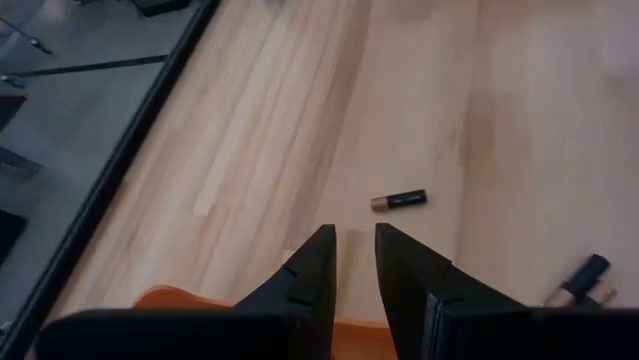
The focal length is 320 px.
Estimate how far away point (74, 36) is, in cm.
307.1
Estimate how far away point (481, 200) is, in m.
0.237
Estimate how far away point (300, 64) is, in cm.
38.2
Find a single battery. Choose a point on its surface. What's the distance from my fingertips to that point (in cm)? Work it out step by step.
Where the fingertips would meet: pixel (351, 239), depth ~ 11.0 cm
Single battery: pixel (399, 201), depth ~ 25.1 cm
Ahead = object depth - fingertip depth = 25.1 - 11.0 = 14.1 cm
Right of the fingertips ~ 5.1 cm
Down from the fingertips ~ -0.5 cm
Distance = sqrt(ahead**2 + right**2 + down**2) = sqrt(14.1**2 + 5.1**2 + (-0.5)**2) = 15.0 cm
